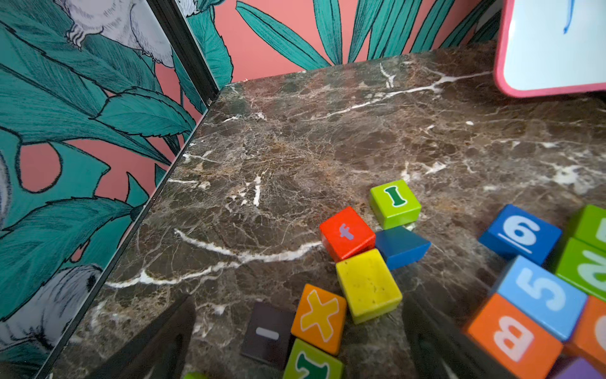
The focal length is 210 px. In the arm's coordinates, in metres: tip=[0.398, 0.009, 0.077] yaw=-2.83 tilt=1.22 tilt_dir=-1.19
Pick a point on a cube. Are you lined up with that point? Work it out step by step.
Cube: at (348, 237)
Going straight down, the gripper lands at: (313, 326)
Offset right in the image ≈ 0.028 m
Offset up in the image ≈ 0.046 m
Image right, in the arm's axes = (cos(yaw), sin(yaw)) = (cos(-2.83), sin(-2.83)) = (-0.952, -0.307)
Image up, in the arm's axes = (-sin(yaw), cos(yaw)) = (0.307, -0.952)
Move = offset right * image right + offset up * image up = 0.028 * (-0.952, -0.307) + 0.046 * (0.307, -0.952) = (-0.013, -0.052) m
Target = tip + move = (0.398, 0.009) + (-0.013, -0.052) = (0.385, -0.043) m
Length of the move = sqrt((-0.013)^2 + (-0.052)^2) = 0.054 m
Lined up (within 0.02 m)? 0.054 >= 0.02, so no
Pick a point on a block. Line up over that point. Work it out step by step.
Block: at (373, 295)
Going straight down, the gripper lands at: (313, 326)
Offset right in the image ≈ 0.036 m
Offset up in the image ≈ 0.010 m
Image right, in the arm's axes = (cos(yaw), sin(yaw)) = (cos(-2.83), sin(-2.83)) = (-0.952, -0.307)
Image up, in the arm's axes = (-sin(yaw), cos(yaw)) = (0.307, -0.952)
Move = offset right * image right + offset up * image up = 0.036 * (-0.952, -0.307) + 0.010 * (0.307, -0.952) = (-0.031, -0.021) m
Target = tip + move = (0.398, 0.009) + (-0.031, -0.021) = (0.367, -0.012) m
Length of the move = sqrt((-0.031)^2 + (-0.021)^2) = 0.037 m
Lined up before moving (within 0.02 m)? 0.037 >= 0.02, so no
